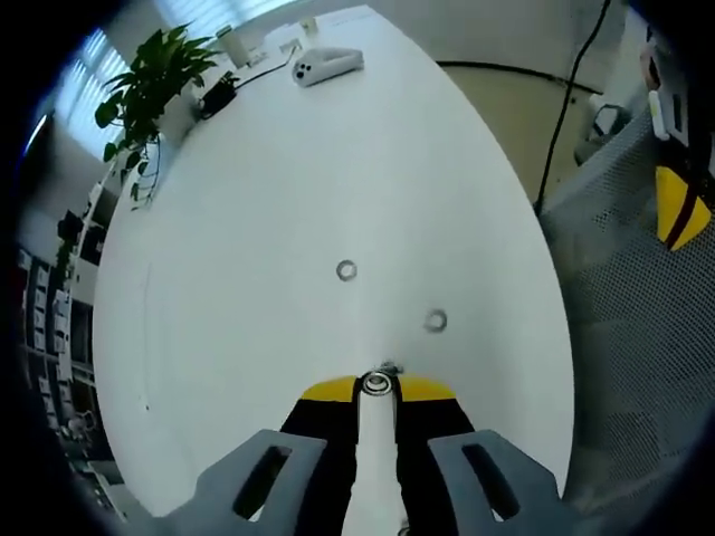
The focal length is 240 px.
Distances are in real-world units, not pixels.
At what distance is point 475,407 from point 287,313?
186 millimetres

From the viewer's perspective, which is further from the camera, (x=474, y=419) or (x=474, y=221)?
(x=474, y=221)

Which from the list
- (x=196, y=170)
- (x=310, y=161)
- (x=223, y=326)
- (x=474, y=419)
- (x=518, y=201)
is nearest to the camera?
(x=474, y=419)

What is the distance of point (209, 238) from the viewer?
262 millimetres

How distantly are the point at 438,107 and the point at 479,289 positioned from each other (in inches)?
9.72

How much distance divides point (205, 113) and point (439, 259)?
2.319ft

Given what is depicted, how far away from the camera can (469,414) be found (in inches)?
6.10

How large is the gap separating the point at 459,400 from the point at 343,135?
0.315m

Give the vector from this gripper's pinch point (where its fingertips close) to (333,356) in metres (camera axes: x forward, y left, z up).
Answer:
(0.066, 0.031, -0.022)

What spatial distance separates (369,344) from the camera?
0.188 metres

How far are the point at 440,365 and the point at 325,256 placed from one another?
0.141 meters

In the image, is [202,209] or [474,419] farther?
[202,209]

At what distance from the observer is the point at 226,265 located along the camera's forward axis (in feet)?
0.791

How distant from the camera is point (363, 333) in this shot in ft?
0.628

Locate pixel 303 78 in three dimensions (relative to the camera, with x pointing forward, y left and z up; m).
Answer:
(0.312, 0.127, 0.355)

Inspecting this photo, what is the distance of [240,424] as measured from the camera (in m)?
0.183

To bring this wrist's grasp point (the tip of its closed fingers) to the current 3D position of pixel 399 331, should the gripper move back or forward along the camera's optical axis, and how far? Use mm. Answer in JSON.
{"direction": "forward", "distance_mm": 62}

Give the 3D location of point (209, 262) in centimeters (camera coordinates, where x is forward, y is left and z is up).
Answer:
(24.9, 20.8, 1.1)

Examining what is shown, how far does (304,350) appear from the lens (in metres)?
0.196

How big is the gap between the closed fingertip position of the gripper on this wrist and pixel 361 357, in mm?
65

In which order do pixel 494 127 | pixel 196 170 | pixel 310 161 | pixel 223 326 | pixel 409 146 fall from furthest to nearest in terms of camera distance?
pixel 494 127 > pixel 196 170 > pixel 310 161 > pixel 409 146 > pixel 223 326

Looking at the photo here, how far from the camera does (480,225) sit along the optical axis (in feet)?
0.651

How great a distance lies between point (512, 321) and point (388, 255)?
4.86 inches

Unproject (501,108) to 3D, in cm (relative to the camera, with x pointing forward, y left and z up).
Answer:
(112.0, -86.0, 108.5)

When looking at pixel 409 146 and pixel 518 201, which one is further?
pixel 409 146

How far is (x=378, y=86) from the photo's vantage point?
29.2cm

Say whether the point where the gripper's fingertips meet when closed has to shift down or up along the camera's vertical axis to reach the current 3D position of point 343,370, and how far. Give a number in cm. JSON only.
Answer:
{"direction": "down", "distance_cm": 3.3}
